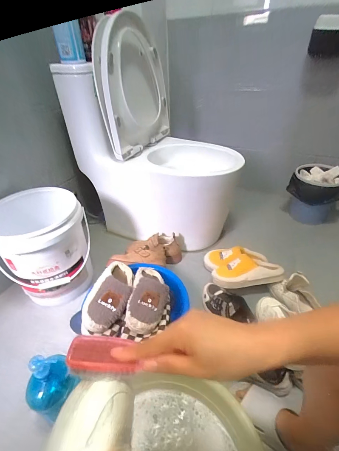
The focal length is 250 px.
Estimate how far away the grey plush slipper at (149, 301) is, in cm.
75.9
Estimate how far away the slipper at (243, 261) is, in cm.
90.2
